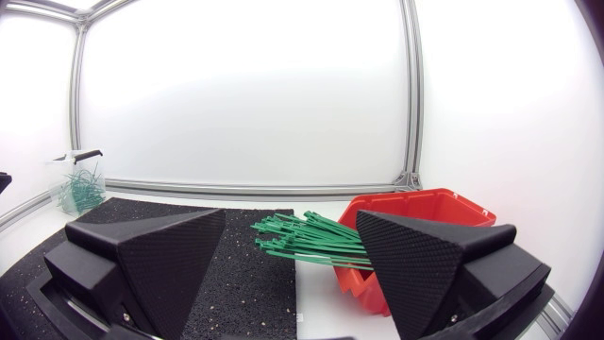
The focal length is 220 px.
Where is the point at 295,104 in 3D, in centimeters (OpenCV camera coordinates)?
(0.8, -15.6, 59.7)

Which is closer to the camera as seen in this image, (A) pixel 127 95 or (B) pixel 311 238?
(B) pixel 311 238

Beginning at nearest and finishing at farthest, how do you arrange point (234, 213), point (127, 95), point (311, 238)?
point (311, 238) < point (234, 213) < point (127, 95)

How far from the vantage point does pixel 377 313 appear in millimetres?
215

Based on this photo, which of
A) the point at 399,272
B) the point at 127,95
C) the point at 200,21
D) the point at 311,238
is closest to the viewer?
the point at 399,272

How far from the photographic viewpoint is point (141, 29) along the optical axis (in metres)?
0.519

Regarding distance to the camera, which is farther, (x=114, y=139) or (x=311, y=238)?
(x=114, y=139)

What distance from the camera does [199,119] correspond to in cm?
60.1

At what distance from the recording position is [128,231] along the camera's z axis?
4.4cm

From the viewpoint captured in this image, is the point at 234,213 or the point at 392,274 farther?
the point at 234,213

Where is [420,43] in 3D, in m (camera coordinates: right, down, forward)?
(0.389, -0.353, 0.502)

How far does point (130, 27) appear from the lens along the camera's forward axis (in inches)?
20.19

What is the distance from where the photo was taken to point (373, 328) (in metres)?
0.192

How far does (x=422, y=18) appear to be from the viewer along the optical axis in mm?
456

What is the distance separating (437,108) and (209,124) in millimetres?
658

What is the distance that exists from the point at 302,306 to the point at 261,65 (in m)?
0.581

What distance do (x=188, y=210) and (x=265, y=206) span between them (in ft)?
0.691

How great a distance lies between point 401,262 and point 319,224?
24.7cm

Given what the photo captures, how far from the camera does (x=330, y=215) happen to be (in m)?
0.516

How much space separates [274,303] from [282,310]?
16mm

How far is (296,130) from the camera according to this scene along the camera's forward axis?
0.614m

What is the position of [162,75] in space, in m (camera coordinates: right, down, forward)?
(-0.423, -0.273, 0.565)

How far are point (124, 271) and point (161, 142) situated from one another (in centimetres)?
70.3
